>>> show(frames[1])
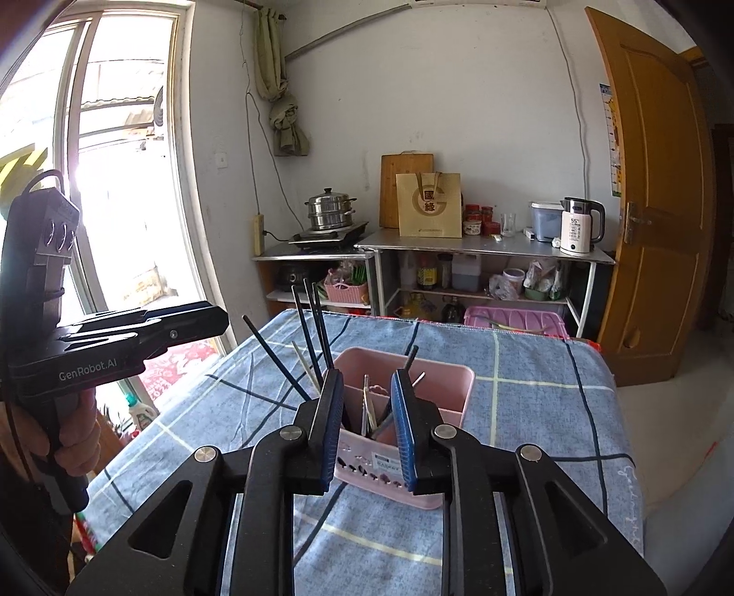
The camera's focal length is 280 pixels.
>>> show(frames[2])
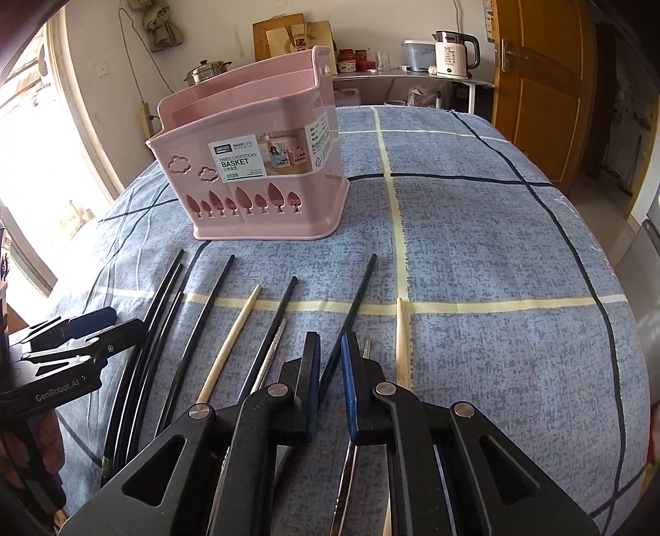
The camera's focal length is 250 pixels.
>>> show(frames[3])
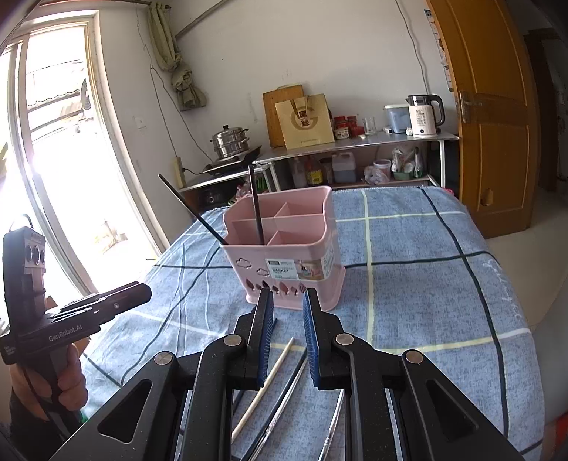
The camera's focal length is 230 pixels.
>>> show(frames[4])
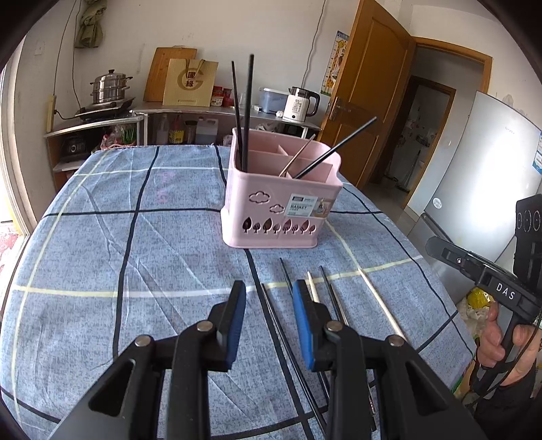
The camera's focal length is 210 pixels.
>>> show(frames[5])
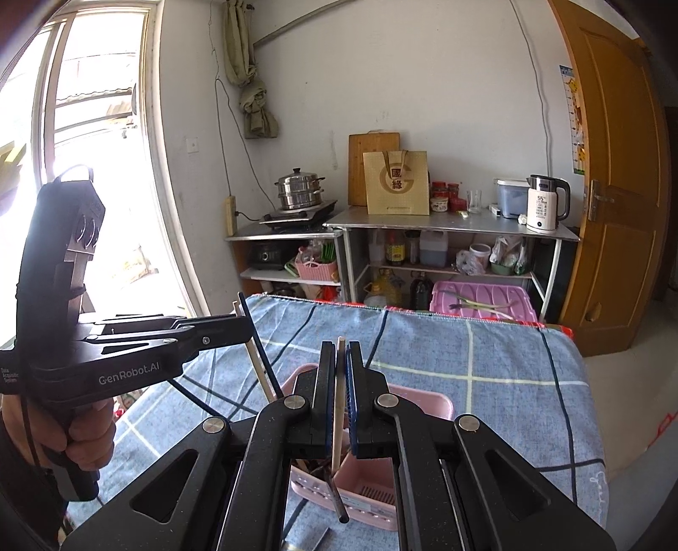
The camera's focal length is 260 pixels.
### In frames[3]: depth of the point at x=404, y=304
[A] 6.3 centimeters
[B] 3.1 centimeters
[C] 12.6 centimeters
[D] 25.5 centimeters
[D]

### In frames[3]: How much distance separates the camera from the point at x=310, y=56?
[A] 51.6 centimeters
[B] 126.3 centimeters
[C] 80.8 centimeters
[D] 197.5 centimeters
[B]

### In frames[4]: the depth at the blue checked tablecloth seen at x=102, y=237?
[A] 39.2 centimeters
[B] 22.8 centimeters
[B]

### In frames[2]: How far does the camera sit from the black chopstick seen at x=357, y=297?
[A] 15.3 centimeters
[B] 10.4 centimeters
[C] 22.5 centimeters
[A]

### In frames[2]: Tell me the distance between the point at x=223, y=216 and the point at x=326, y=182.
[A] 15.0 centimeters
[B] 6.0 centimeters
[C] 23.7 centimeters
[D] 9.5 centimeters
[D]

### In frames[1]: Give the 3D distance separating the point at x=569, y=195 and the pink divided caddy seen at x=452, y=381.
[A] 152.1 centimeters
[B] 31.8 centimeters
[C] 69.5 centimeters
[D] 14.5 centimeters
[A]

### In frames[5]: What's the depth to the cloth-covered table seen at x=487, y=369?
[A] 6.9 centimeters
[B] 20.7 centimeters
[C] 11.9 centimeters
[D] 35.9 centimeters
[D]

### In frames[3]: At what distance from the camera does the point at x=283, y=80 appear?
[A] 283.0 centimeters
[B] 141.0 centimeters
[B]

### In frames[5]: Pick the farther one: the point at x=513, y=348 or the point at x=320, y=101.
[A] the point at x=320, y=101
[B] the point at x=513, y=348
[A]

